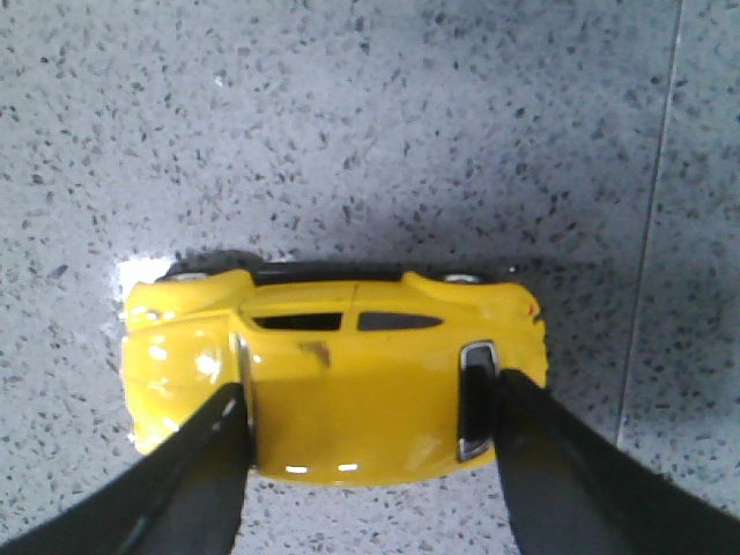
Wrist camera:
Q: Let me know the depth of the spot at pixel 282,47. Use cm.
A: Around 14.3 centimetres.
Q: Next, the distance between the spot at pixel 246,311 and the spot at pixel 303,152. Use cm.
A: Around 4.6 centimetres.
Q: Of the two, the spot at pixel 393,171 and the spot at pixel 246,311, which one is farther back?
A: The spot at pixel 393,171.
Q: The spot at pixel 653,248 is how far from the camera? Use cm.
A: Around 14.6 centimetres.
